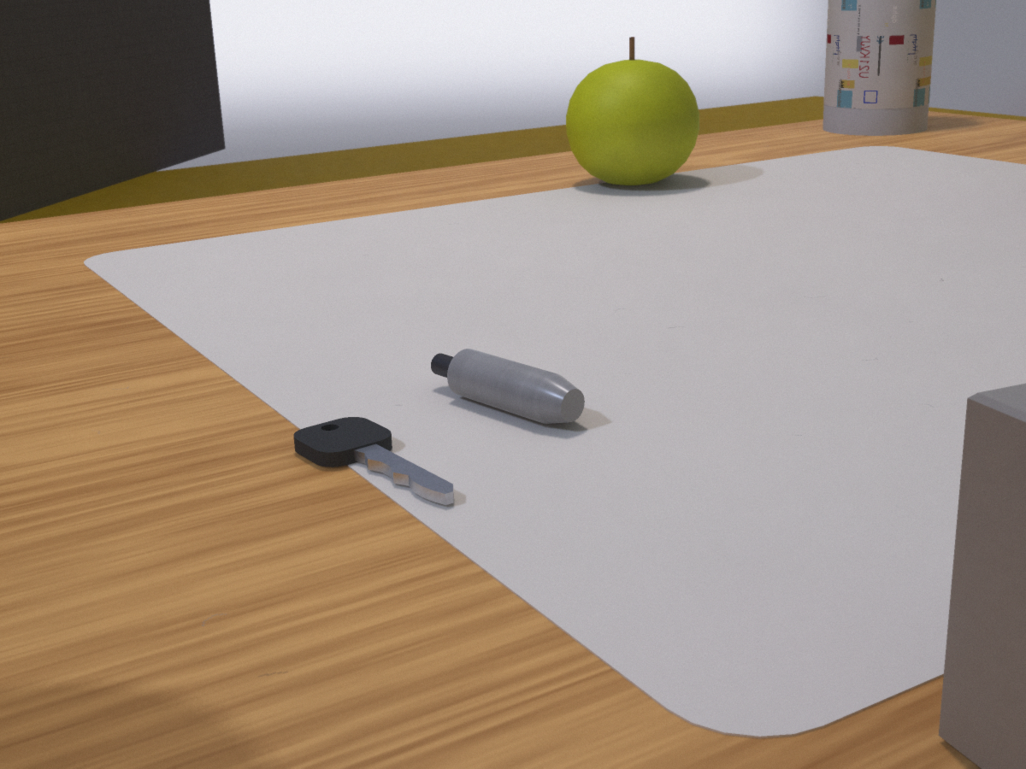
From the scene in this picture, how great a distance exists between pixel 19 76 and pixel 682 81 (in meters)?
3.852

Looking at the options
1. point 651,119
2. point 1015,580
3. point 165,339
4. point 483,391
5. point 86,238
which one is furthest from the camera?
point 651,119

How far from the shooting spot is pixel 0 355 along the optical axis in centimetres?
36.3

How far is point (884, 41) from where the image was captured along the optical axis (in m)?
0.702

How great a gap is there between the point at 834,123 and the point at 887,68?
0.141 feet

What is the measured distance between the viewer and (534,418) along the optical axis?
29.1 cm

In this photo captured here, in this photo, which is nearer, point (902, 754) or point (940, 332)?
point (902, 754)

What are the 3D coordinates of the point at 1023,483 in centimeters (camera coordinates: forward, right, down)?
(15.0, 6.0, 1.2)

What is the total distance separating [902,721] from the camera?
0.177m

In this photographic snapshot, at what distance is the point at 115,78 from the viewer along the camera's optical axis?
4.485 meters

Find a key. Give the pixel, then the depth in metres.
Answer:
[368, 450], 0.273 metres

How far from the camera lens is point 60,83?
417.2 cm

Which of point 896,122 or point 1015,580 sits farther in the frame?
point 896,122

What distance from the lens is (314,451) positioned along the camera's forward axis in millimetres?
274

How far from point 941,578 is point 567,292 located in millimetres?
209

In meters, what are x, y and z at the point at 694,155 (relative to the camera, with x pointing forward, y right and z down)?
(0.671, 0.096, -0.121)

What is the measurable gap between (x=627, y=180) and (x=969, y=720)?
0.432 m

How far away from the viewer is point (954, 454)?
0.879 ft
